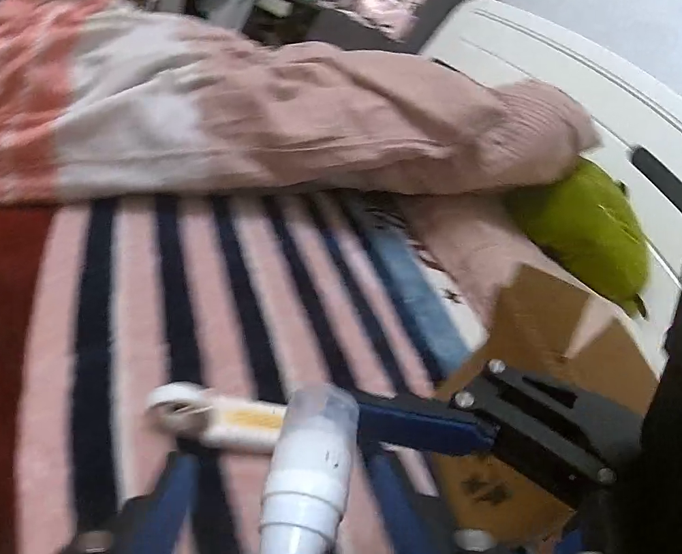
Seen from the camera, the surface at [221, 420] lies at a depth of 25.4 centimetres.
Seen from the camera, of the open cardboard box at pixel [551, 332] and the white flat tube at pixel [218, 419] the further one is the open cardboard box.
The surface at [25, 106] and the surface at [401, 140] differ in depth, and the closer of them is the surface at [25, 106].
The camera is separated from the green pillow at pixel [593, 231] by 67.5 centimetres.
The z-distance from the camera to the surface at [293, 217] is 55.5 centimetres.
